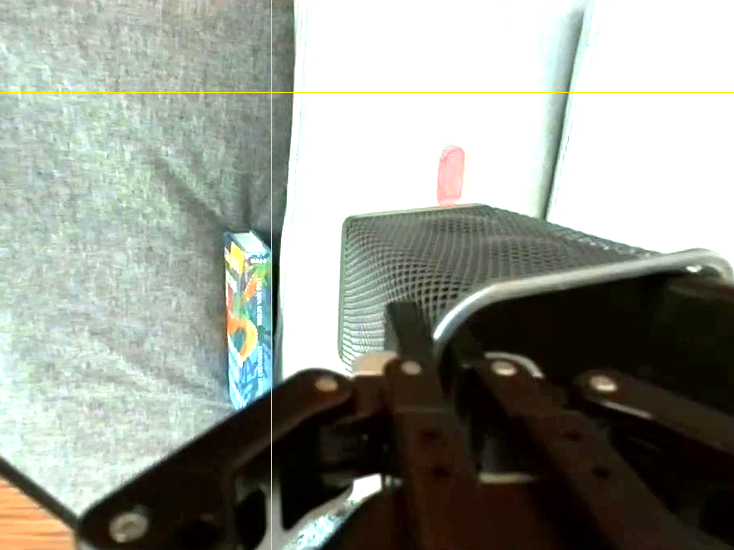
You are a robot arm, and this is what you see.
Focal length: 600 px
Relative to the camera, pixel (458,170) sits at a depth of 23 inches.
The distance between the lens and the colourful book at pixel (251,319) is 27 inches.
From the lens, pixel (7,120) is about 25 inches away.
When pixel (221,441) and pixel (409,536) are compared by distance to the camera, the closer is pixel (409,536).
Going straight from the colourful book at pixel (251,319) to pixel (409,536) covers 25 inches.
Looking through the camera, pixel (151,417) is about 33 inches away.
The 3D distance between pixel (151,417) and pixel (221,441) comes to 32 inches.
